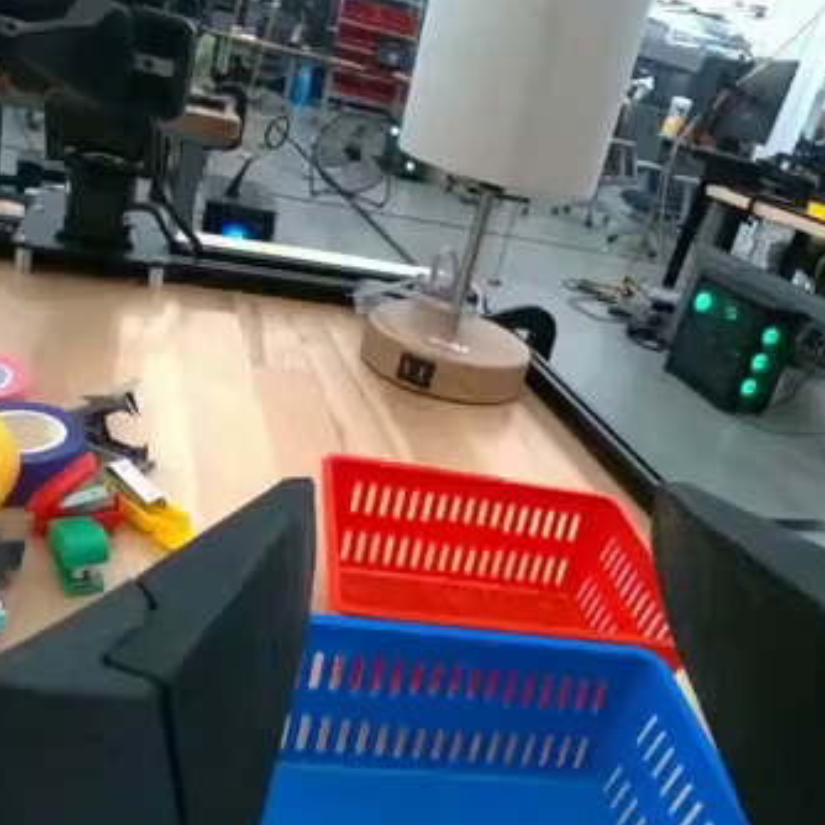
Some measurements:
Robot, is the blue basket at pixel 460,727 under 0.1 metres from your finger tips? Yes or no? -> no
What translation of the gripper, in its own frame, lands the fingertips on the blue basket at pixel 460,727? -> right by 0.006 metres, down by 0.167 metres, forward by 0.134 metres
